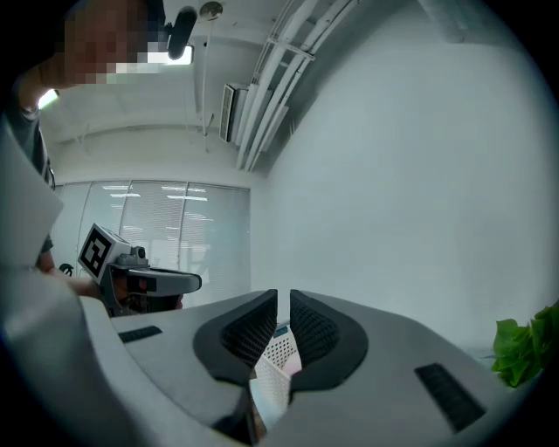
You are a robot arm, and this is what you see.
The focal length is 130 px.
**Question:** What's nearer the camera in this picture, the point at (359, 147) or the point at (400, 242)?
**Answer:** The point at (400, 242).

**Question:** What's nearer the camera in this picture, the point at (355, 289) or the point at (209, 263)?
**Answer:** The point at (355, 289).

**Question:** What's nearer the camera in this picture, the point at (347, 119) or the point at (178, 199)?
**Answer:** The point at (347, 119).

**Question:** What is the distance between the camera and the point at (357, 158)?
**Answer:** 68.2 centimeters.

**Question:** What is the true 3D distance from the point at (178, 199) to the point at (209, 263)?
**Answer:** 112.8 centimeters.

